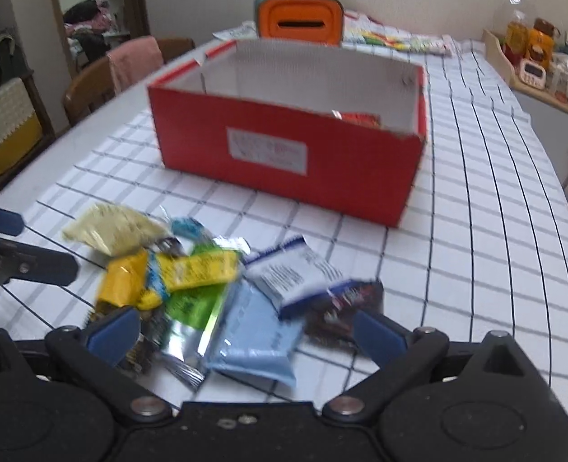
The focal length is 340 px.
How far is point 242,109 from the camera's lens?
0.282 meters

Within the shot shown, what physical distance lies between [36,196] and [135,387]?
1.366 ft

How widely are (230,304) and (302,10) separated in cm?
62.9

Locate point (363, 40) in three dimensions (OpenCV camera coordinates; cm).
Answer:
(22.0, -49.6, 76.5)

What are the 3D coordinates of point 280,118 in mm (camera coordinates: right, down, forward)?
(-2, -95, 275)

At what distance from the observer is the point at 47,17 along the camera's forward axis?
4.468ft

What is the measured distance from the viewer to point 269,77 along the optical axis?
46.8 cm

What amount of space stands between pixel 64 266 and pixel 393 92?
429 mm

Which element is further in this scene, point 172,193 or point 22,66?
point 22,66

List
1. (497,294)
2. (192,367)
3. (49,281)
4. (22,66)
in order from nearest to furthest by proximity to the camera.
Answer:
(49,281)
(192,367)
(497,294)
(22,66)

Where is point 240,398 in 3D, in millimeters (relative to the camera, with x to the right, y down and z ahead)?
(-27, 114, 207)

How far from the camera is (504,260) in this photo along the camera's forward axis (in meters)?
0.293

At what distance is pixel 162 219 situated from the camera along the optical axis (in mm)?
322

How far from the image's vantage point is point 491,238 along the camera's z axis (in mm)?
314

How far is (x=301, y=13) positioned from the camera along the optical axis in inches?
23.63

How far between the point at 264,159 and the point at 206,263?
12.4 cm

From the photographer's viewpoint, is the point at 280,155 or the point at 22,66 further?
the point at 22,66

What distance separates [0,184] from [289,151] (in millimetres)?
1908

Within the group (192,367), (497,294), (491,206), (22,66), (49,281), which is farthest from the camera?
(22,66)

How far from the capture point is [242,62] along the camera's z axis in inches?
18.22

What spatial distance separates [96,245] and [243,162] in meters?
0.163

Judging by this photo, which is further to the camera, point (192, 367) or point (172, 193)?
point (172, 193)

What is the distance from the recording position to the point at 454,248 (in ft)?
0.998
